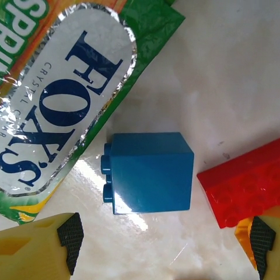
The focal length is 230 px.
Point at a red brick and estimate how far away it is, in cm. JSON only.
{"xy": [256, 181], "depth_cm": 13.1}
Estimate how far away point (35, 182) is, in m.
0.111
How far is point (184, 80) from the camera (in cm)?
12.4
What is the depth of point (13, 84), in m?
0.089
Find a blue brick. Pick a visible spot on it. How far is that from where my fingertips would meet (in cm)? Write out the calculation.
Where the fingertips would meet: pixel (166, 225), depth ≈ 9.4 cm
Blue brick: pixel (150, 172), depth ≈ 10.5 cm
Ahead = object depth - fingertip depth = 10.5 - 9.4 = 1.1 cm
Right of the fingertips ≈ -0.7 cm
Down from the fingertips ≈ -2.0 cm
Distance = √(ahead² + right² + down²) = √(1.1² + (-0.7)² + (-2.0)²) = 2.4 cm
